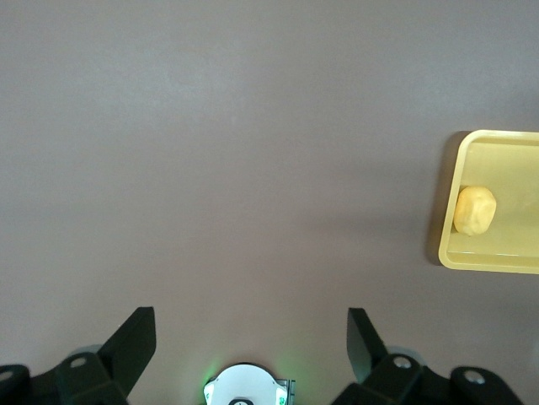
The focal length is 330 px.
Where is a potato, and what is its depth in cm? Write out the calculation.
Pixel: (476, 202)
Opposite edges: (468, 235), (481, 186)
Size in the image = √((481 − 468)² + (235 − 186)²) = 51 px
Actual size ≈ 8.7 cm
Depth = focal length × actual size ÷ size in the image = 330 × 8.7 ÷ 51 = 56.3 cm
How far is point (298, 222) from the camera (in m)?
0.614
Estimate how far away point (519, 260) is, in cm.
61.1
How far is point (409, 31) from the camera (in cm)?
52.5
